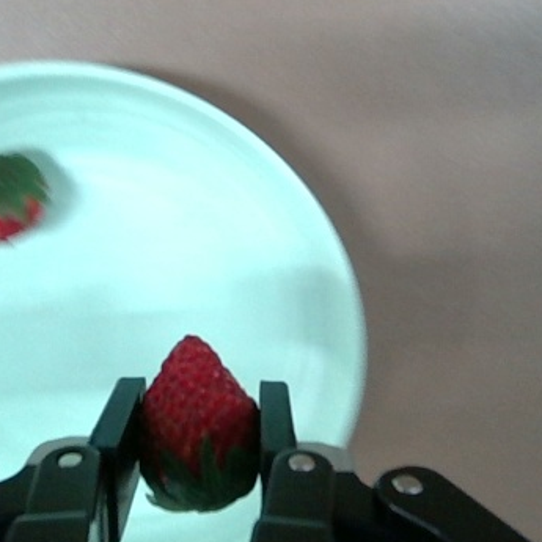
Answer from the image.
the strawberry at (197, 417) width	1.1 inches
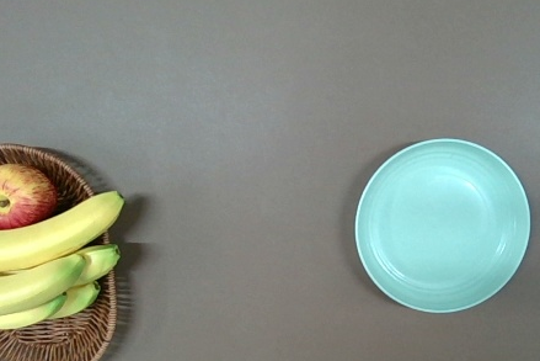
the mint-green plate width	7.8 inches
